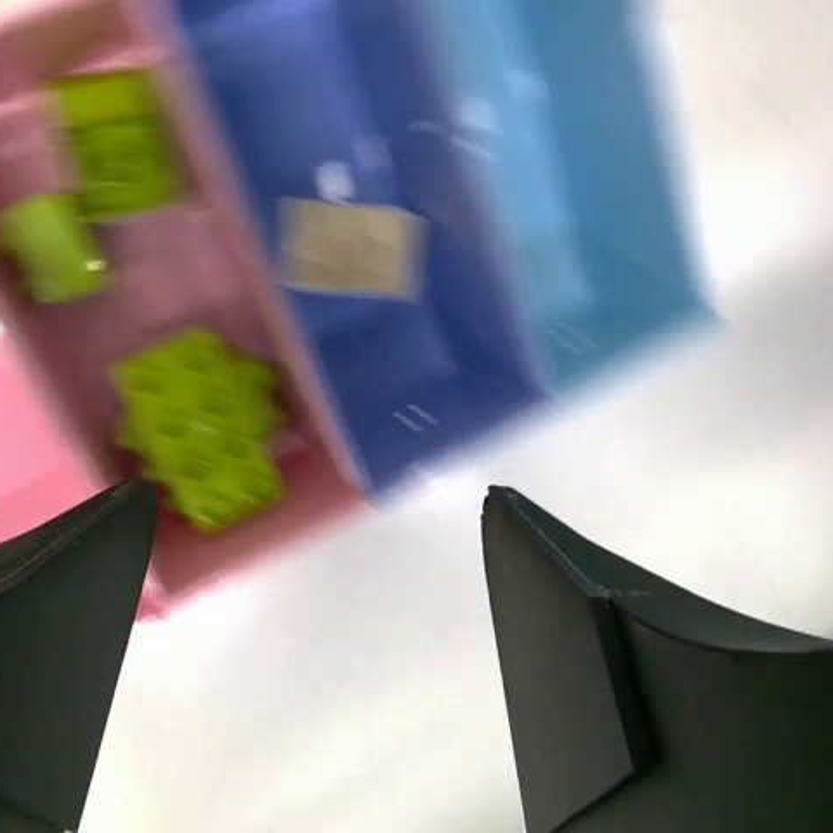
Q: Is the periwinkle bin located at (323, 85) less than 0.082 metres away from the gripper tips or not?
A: no
